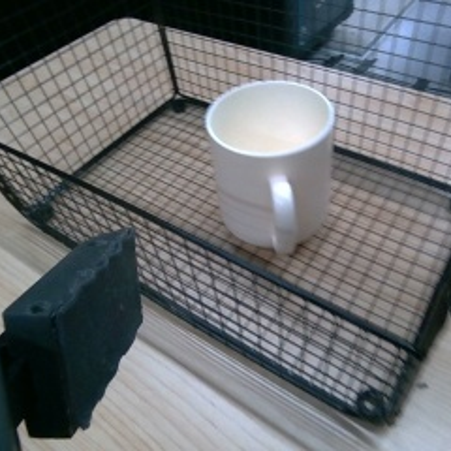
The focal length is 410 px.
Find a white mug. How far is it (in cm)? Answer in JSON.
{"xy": [269, 160], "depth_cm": 23.3}
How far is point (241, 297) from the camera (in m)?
0.284
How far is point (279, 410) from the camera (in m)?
0.235
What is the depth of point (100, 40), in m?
0.570
